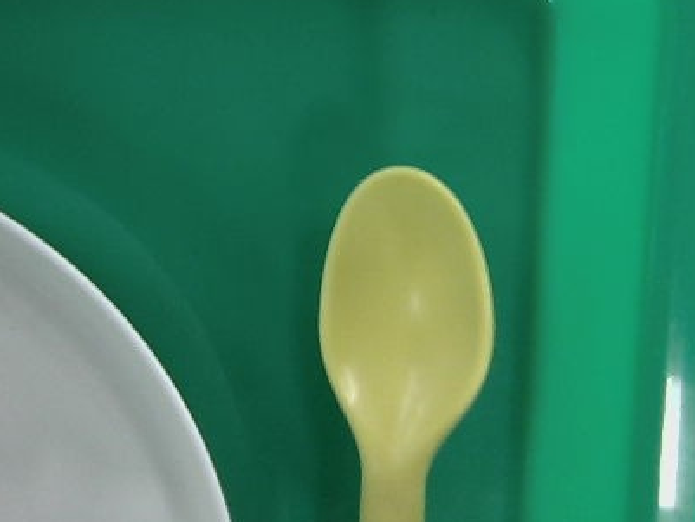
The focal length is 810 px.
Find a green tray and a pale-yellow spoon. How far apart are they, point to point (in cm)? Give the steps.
Green tray: at (148, 4), depth ≈ 16.3 cm
Pale-yellow spoon: at (406, 299), depth ≈ 15.3 cm
Gap across the image ≈ 7.7 cm
Depth gap = 16.3 − 15.3 = 1.0 cm
Distance = √(gap across the image² + depth gap²) = √(7.7² + 1.0²) = 7.8 cm
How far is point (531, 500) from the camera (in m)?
0.174
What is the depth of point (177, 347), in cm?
16.8
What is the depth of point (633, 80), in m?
0.151
